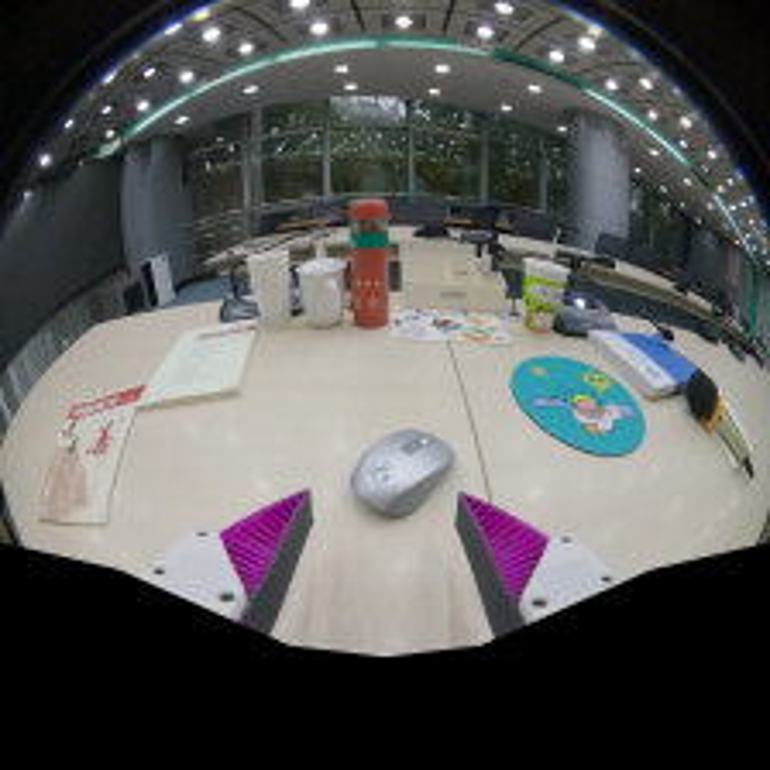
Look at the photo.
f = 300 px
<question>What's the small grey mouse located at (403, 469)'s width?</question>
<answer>Maybe 2.2 in.</answer>
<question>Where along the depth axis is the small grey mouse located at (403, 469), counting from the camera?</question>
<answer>Estimated at 9.1 in.</answer>
